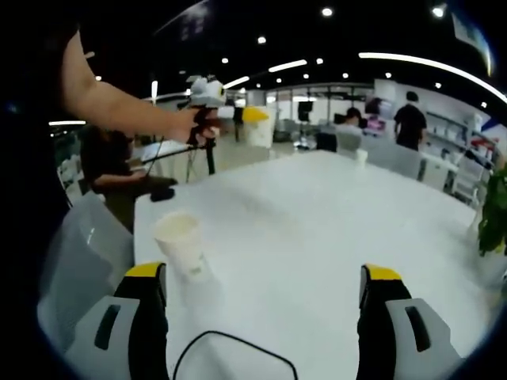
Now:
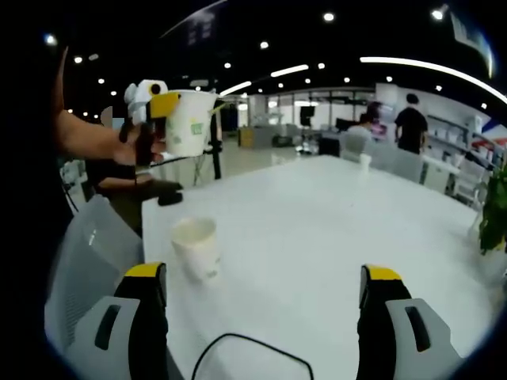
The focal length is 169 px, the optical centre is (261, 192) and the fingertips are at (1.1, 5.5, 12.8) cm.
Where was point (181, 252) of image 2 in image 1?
[164, 249]
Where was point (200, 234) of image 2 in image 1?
[183, 231]
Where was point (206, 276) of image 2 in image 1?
[189, 273]
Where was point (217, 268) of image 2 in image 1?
[201, 265]
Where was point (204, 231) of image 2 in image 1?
[188, 228]
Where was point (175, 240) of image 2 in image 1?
[158, 237]
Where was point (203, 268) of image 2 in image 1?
[186, 264]
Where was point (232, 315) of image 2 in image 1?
[216, 312]
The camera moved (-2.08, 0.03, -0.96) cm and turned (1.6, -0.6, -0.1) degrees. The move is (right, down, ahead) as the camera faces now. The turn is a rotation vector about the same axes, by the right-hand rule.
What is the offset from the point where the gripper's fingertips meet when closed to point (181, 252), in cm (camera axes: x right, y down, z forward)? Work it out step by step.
Match in image 1: (164, 249)
Lens distortion: too large to triangulate
Depth ≈ 21.6 cm
Right of the camera ≈ -11.8 cm
Down from the camera ≈ 8.8 cm
From the fingertips = (right, down, depth) - fingertips = (-11.8, 8.8, 21.6) - (1.1, 5.5, 12.8) = (-12.9, 3.3, 8.8) cm
If I closed now, would that point be between the fingertips? no
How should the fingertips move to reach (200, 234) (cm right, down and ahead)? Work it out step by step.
Match in image 1: (183, 231)
Lens distortion: too large to triangulate
Depth ≈ 24.9 cm
Right of the camera ≈ -9.7 cm
Down from the camera ≈ 6.6 cm
From the fingertips = (right, down, depth) - fingertips = (-9.7, 6.6, 24.9) - (1.1, 5.5, 12.8) = (-10.8, 1.1, 12.1) cm
If I closed now, would that point be between the fingertips? no
